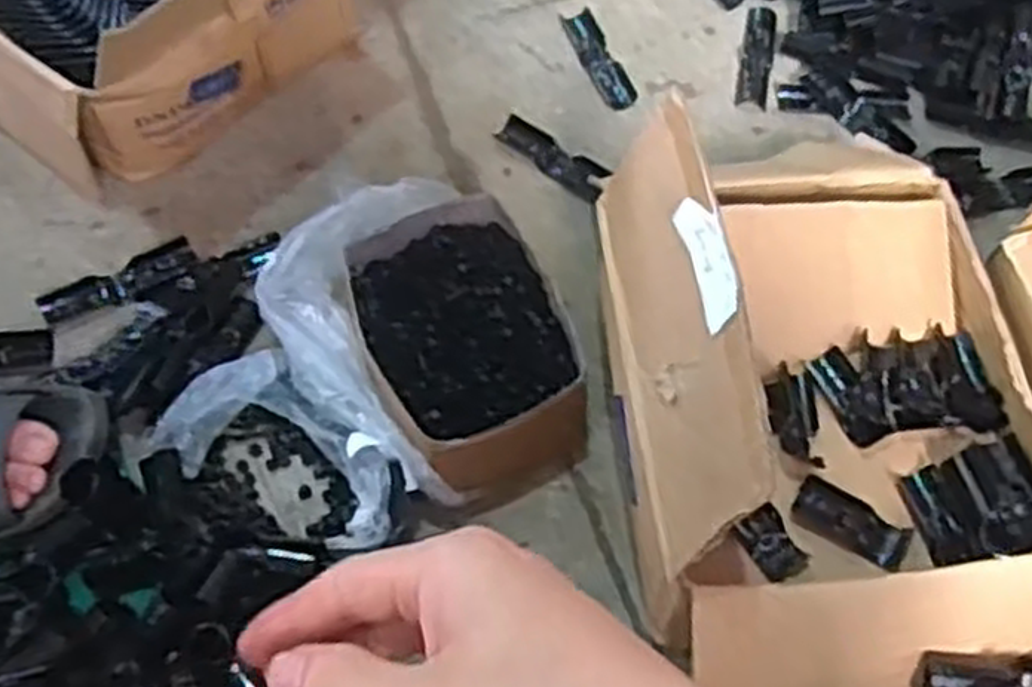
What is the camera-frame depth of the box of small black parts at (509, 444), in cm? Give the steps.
Opposite edges: (402, 218), (535, 484)
Actual span across the view ≈ 23.9 cm
Span in the image = √((535 - 402)² + (484 - 218)²) = 297 px
Focal length ≈ 1120 px
Distance from the camera = focal length × actual span / span in the image = 1120 × 23.9 / 297 = 90.1 cm
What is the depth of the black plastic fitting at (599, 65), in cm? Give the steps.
Opposite edges: (572, 15), (627, 109)
Actual span across the view ≈ 10.9 cm
Span in the image = √((627 - 572)² + (109 - 15)²) = 109 px
Distance from the camera = focal length × actual span / span in the image = 1120 × 10.9 / 109 = 112.0 cm
